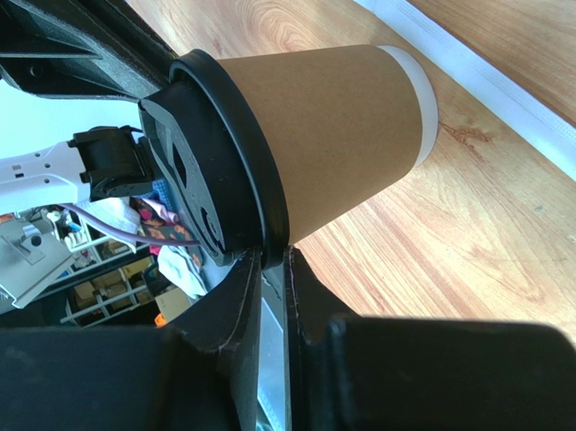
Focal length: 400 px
(1) Is the cup seen at <337, 129> at a distance of less than 7 cm from the tips of the gripper fingers?
Solution: yep
